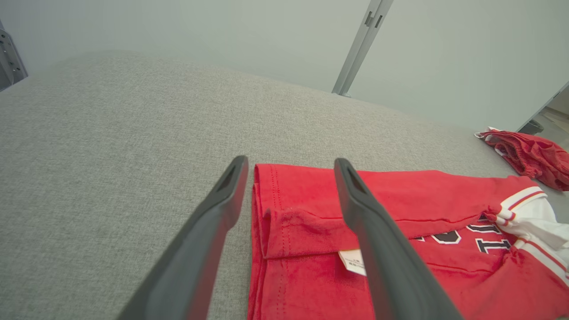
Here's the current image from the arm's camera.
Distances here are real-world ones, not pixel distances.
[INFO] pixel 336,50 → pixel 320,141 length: 495 millimetres
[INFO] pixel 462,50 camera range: 705 millimetres
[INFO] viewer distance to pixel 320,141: 278 millimetres
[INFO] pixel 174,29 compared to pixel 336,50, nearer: pixel 174,29
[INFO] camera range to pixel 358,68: 706 millimetres
